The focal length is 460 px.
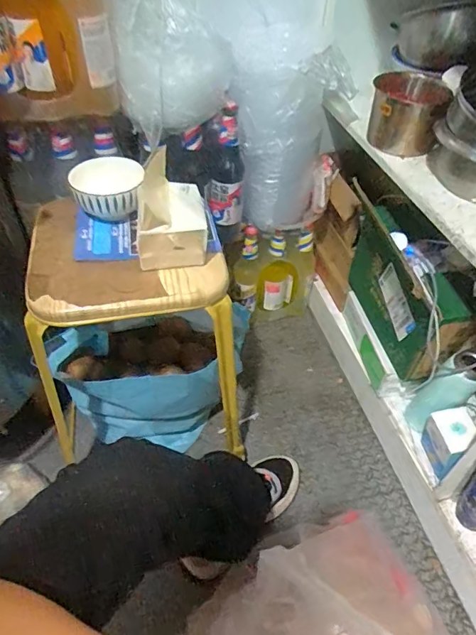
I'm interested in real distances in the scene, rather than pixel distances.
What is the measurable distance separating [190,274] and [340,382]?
592mm

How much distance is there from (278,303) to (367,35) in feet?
1.99

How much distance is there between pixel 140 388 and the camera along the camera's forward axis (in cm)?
77.6

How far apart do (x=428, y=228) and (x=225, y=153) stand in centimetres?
39.2

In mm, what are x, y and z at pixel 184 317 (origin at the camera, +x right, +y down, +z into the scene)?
(-109, 1, 938)

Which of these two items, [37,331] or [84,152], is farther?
[84,152]

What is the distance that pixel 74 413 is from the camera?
3.214 feet

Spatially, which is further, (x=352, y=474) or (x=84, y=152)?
(x=352, y=474)

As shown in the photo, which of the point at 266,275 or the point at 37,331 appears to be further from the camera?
the point at 266,275

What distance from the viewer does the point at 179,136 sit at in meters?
0.78

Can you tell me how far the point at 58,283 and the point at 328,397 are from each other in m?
0.68

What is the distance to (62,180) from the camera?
0.82 meters

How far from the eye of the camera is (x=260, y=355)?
1.11m

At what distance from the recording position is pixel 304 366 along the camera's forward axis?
3.671 feet

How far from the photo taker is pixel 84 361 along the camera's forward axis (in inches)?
36.33

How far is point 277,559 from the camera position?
48.5 centimetres

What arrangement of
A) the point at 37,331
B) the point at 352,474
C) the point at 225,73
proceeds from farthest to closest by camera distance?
the point at 352,474, the point at 225,73, the point at 37,331

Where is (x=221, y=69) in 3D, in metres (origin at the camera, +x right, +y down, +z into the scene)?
(-0.027, -0.400, 0.742)

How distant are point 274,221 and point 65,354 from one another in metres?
0.53

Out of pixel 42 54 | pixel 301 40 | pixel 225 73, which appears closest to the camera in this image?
pixel 42 54

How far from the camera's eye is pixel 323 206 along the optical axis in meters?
1.03

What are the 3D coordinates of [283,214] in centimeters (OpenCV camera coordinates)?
(10.3, -23.2, 103.1)

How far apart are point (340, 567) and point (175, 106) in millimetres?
696
